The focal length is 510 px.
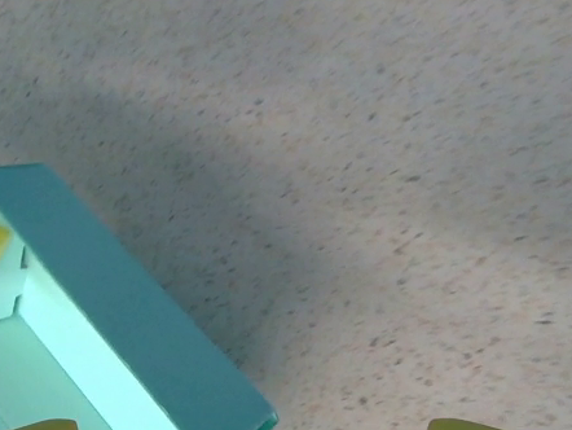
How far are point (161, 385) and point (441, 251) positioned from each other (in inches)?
7.20

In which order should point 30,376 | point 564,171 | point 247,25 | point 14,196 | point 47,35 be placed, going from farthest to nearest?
point 47,35
point 247,25
point 564,171
point 30,376
point 14,196

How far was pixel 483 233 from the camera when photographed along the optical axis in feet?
0.944

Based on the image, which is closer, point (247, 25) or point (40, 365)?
point (40, 365)

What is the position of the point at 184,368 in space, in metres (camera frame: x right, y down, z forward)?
(-0.035, 0.053, 0.171)

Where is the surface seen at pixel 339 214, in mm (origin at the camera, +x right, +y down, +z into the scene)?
(31, 0, 302)

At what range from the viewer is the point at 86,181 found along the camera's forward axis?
0.332 m

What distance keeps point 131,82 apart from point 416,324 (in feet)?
0.804

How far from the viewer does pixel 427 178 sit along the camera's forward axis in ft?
0.991

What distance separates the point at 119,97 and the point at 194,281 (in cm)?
14.4

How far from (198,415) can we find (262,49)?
25.5 cm

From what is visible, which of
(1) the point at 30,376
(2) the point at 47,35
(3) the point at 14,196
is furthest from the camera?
(2) the point at 47,35

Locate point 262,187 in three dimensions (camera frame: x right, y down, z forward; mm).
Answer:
(-15, -17, 314)

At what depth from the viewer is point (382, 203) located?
11.84 inches

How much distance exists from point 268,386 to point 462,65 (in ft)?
0.730

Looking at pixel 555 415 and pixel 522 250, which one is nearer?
pixel 555 415

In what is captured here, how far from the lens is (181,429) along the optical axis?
0.151 meters

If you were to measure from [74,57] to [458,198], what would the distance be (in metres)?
0.281

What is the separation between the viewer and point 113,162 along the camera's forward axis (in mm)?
334

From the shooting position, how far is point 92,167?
335 mm

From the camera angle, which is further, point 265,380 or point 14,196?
point 265,380

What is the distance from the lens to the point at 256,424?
16.7 centimetres

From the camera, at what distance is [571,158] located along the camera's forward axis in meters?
0.295
